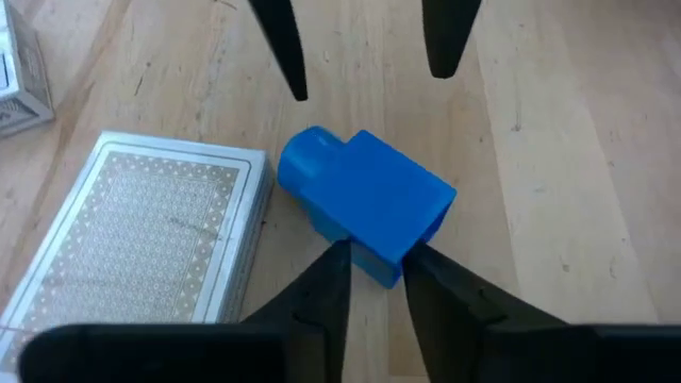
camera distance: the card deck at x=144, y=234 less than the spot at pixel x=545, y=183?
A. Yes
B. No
A
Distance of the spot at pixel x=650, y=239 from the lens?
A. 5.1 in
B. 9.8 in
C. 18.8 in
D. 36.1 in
A
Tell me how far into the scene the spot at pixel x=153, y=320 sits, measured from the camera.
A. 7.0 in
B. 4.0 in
B
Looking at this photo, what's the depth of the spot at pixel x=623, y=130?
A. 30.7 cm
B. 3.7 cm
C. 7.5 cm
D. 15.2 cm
D
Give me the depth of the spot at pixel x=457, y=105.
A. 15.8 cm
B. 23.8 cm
A
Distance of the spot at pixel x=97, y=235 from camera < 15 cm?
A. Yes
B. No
A
